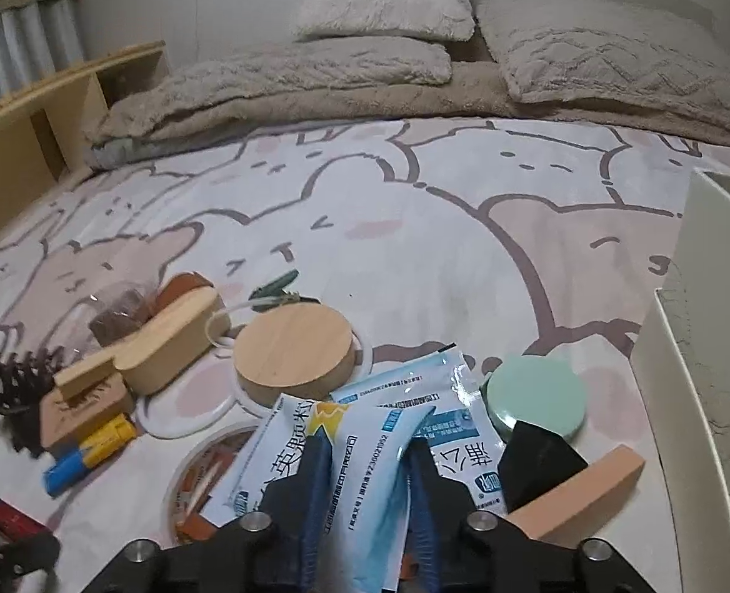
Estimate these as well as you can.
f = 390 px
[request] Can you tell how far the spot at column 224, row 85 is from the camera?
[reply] I'd say 643 millimeters.
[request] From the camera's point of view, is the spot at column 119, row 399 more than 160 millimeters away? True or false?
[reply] true
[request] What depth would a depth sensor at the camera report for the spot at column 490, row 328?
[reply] I'd say 209 millimeters.
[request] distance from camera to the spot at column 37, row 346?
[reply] About 283 millimeters from the camera.
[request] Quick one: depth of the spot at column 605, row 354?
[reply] It's 182 millimeters away.
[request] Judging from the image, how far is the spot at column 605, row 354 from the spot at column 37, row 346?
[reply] The distance is about 473 millimeters.
